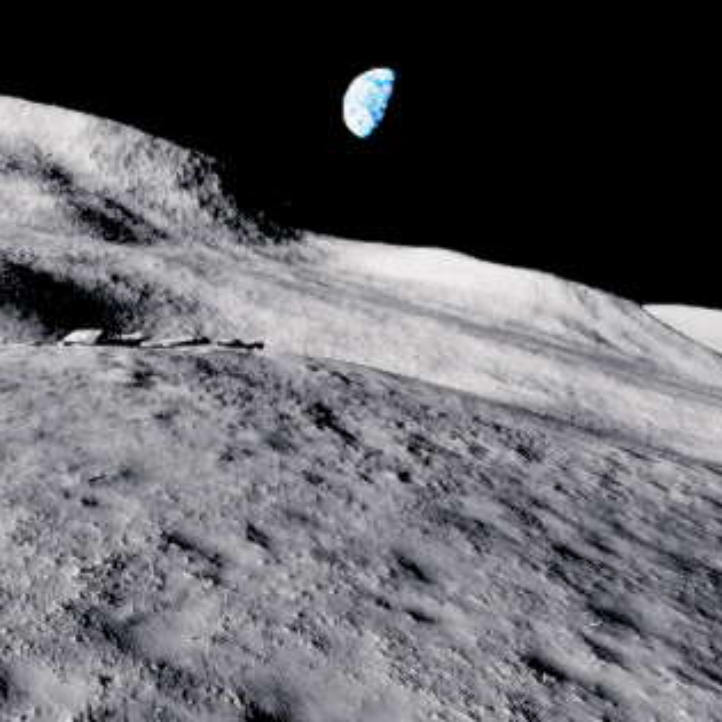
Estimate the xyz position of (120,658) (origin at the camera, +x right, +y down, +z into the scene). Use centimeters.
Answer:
(-186, 232, 540)

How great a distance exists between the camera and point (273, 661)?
5830mm

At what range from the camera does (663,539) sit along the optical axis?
12705 millimetres

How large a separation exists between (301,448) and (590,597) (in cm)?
635

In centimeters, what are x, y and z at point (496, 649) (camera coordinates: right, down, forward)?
(134, 288, 691)

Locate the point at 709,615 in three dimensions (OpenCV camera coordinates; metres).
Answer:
(4.59, 3.38, 9.24)

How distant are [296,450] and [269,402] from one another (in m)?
4.49

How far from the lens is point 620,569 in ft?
34.1

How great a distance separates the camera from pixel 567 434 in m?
23.9

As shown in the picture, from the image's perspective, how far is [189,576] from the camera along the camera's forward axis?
23.4 feet

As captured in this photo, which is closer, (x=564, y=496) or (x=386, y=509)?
(x=386, y=509)

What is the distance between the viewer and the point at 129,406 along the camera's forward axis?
46.2ft

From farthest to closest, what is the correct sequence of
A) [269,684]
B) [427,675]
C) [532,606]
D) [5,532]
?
[532,606]
[5,532]
[427,675]
[269,684]

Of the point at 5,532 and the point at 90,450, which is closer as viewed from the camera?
the point at 5,532

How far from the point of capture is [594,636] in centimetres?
777

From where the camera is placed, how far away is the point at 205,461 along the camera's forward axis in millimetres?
11370

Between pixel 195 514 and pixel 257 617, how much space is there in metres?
2.67

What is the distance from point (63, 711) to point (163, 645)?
3.82 ft

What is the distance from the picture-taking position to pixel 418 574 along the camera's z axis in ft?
27.9

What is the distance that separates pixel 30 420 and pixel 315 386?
11.2 metres

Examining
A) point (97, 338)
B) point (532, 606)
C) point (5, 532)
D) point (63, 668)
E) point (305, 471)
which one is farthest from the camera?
point (97, 338)

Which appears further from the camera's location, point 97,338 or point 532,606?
point 97,338

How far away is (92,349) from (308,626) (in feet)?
58.6
